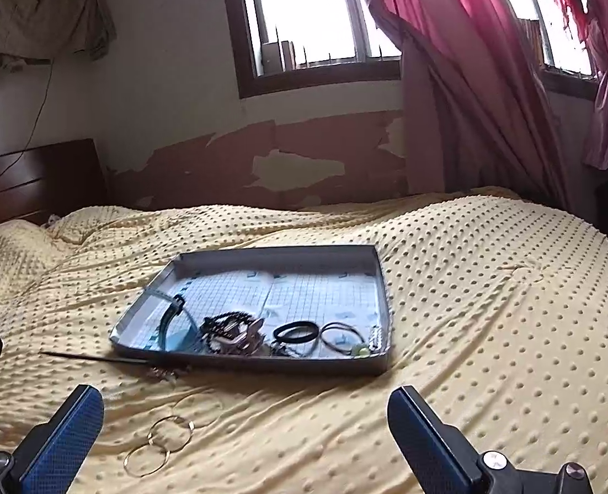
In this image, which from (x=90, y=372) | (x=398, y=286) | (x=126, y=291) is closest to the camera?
(x=90, y=372)

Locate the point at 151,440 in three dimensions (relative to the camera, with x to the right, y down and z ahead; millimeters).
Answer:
(-141, 183, 260)

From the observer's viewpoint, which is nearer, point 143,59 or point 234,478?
point 234,478

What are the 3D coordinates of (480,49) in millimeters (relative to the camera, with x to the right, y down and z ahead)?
(603, -655, 864)

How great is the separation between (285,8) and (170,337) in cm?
144.8

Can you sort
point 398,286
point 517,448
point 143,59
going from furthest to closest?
point 143,59 > point 398,286 > point 517,448

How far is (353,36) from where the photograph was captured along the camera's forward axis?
1197 millimetres

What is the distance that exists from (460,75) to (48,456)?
1.298m

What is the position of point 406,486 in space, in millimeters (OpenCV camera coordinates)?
(84, 168, 195)

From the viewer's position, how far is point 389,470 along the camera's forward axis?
212mm

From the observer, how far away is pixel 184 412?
0.983ft

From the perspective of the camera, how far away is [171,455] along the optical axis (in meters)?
0.243

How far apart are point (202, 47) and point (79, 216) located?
888 millimetres

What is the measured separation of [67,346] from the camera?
37.9cm

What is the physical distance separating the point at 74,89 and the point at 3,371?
1.657 meters

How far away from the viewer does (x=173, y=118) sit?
1.408 m

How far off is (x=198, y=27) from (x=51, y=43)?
0.734 meters

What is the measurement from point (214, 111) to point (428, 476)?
1.484m

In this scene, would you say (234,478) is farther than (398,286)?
No

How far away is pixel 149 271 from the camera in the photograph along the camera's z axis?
59.7 cm

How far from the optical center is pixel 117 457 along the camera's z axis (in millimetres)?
235

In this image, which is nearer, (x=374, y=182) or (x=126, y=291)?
(x=126, y=291)

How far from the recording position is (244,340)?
36.3 centimetres
